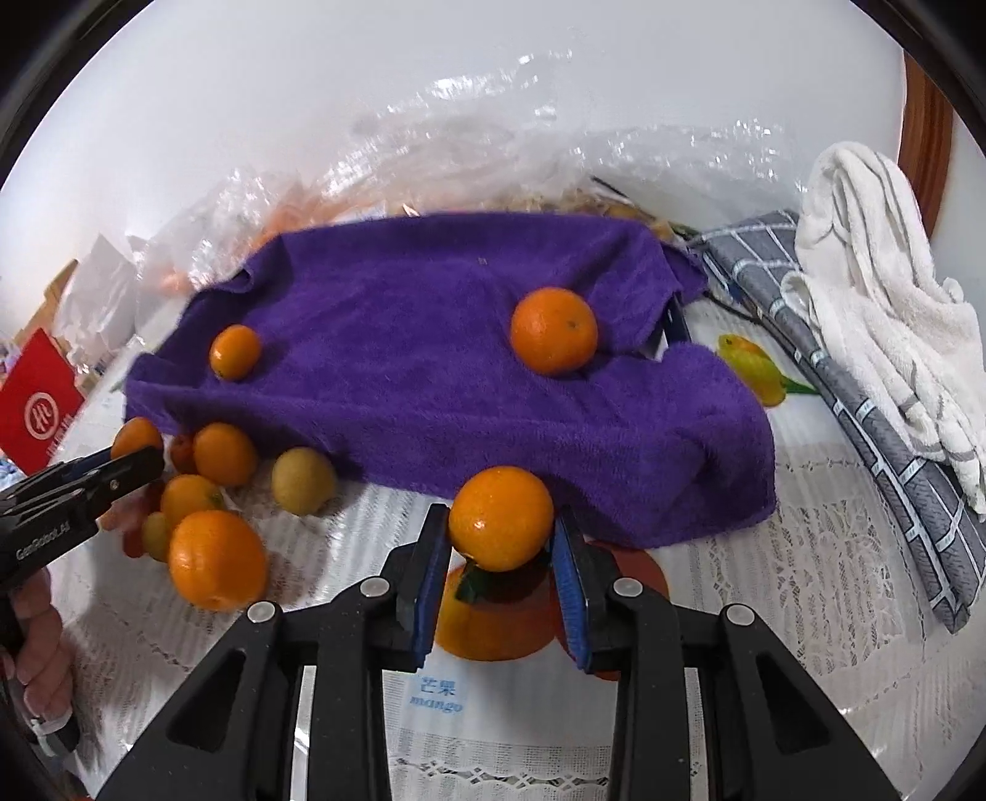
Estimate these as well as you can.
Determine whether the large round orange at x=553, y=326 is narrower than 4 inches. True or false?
true
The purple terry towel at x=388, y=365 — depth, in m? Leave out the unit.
0.196
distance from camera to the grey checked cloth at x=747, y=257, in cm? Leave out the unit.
21.1
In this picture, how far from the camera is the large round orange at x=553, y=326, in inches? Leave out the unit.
6.4
